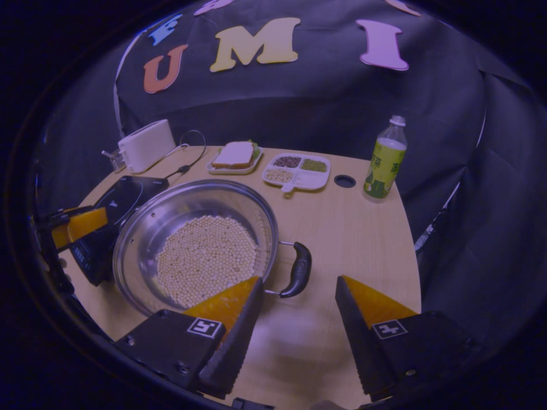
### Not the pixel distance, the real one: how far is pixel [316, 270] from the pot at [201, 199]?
25.9 centimeters

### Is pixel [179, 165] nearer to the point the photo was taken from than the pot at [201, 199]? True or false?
false

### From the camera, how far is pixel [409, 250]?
26.5 centimeters

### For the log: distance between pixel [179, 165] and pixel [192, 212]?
32.4 centimeters

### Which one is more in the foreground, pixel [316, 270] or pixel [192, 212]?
pixel [316, 270]

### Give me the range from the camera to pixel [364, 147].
60.0 centimeters

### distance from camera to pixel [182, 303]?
22.3 centimeters

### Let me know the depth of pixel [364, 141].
58.4 centimeters

